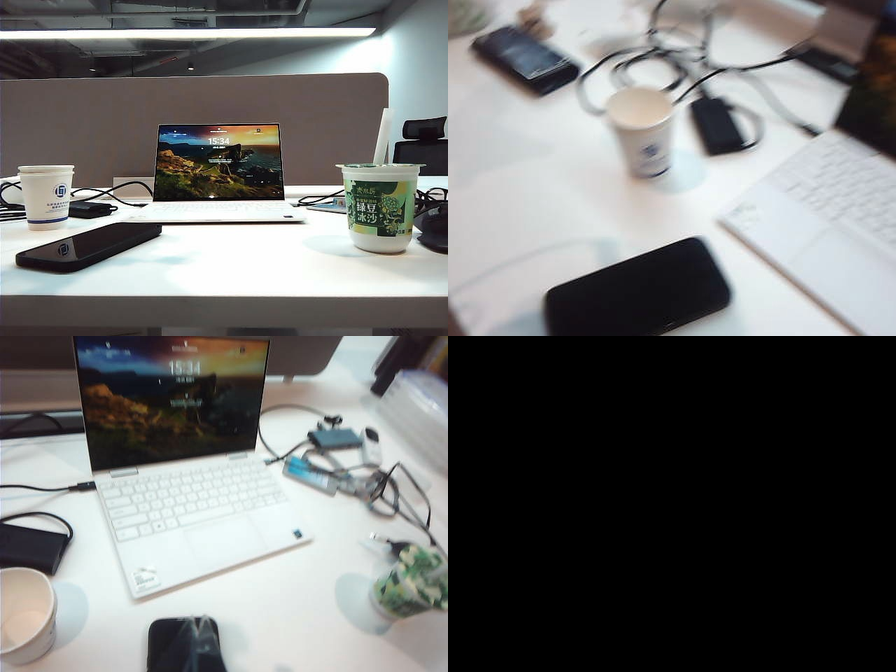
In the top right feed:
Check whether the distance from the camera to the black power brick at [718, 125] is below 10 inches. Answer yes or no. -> no
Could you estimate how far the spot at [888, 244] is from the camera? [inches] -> About 16.7 inches from the camera.
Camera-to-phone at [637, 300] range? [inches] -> Around 15.6 inches.
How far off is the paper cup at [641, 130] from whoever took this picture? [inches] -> Close to 17.4 inches.
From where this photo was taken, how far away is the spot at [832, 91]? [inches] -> The camera is 24.3 inches from the spot at [832, 91].
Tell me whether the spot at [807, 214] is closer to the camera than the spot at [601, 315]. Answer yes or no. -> no
